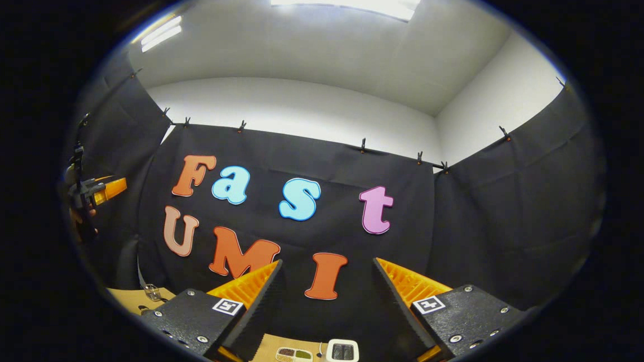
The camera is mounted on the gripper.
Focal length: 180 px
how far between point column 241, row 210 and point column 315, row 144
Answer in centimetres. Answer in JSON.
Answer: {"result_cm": 45.7}
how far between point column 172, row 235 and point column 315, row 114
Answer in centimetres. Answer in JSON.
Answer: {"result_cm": 151.9}
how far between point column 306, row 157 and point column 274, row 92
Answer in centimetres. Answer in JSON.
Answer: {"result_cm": 128.1}
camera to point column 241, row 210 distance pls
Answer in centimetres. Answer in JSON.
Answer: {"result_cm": 69.0}
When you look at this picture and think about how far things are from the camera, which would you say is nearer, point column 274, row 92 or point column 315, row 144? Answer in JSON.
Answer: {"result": "point column 315, row 144"}
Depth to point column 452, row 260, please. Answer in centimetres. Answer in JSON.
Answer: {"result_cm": 56.8}
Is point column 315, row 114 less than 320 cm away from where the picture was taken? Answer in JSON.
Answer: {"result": true}
